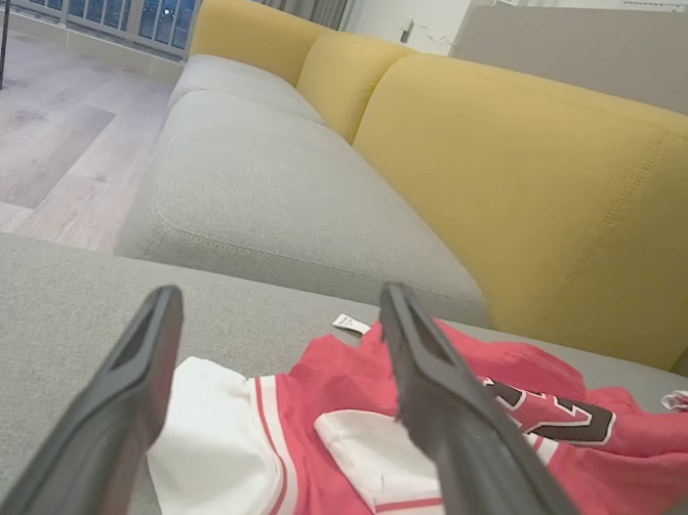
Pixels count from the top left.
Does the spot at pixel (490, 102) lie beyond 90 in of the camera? No
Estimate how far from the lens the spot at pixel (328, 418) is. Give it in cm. It's 32.2 cm away.
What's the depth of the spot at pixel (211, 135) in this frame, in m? It's 0.996 m away.
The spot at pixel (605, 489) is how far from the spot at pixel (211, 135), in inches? 34.4 in
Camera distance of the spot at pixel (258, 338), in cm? Roughly 40.0 cm from the viewpoint.
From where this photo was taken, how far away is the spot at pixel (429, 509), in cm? Estimated at 28.5 cm.
